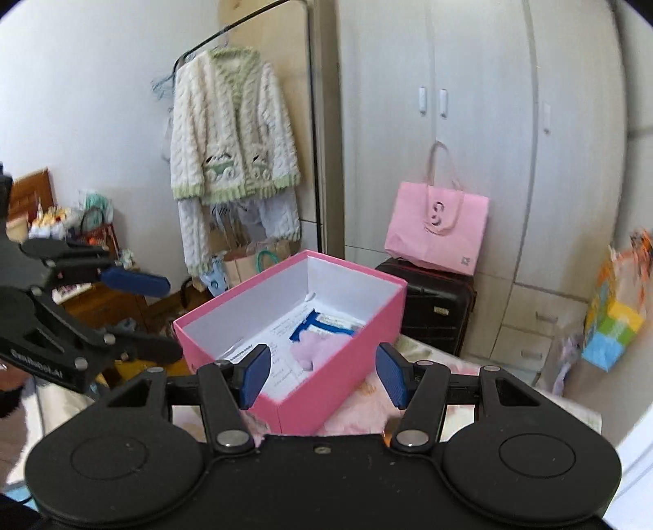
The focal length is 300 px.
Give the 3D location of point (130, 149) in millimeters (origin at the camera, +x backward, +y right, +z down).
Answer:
(-1227, -983, -685)

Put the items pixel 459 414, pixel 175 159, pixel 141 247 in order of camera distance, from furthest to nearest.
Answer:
pixel 141 247 → pixel 175 159 → pixel 459 414

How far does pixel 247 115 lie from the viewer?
3.503 feet

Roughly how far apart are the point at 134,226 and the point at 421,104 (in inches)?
58.24

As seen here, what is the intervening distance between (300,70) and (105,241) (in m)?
1.190

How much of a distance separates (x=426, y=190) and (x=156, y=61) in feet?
4.847

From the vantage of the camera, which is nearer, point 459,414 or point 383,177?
point 459,414

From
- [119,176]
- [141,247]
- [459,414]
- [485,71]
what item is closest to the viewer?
[459,414]

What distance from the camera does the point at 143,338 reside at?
0.502ft

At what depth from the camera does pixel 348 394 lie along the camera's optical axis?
15.55 inches

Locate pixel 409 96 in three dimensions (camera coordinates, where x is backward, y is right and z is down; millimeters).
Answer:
(-867, 298, -632)

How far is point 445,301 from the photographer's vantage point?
35.01 inches

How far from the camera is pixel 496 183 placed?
84.4cm

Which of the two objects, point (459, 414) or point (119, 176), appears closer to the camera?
point (459, 414)

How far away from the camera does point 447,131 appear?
2.811ft

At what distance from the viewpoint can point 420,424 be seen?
6.2 centimetres

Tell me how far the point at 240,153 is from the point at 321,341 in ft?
3.060

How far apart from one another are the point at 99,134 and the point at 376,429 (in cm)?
164.2

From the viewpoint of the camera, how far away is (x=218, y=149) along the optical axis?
1023 mm

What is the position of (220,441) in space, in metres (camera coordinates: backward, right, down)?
(-0.055, -0.021, 0.034)

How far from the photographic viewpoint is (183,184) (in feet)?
3.230

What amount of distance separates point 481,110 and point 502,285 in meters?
0.616

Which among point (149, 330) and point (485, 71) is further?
point (149, 330)
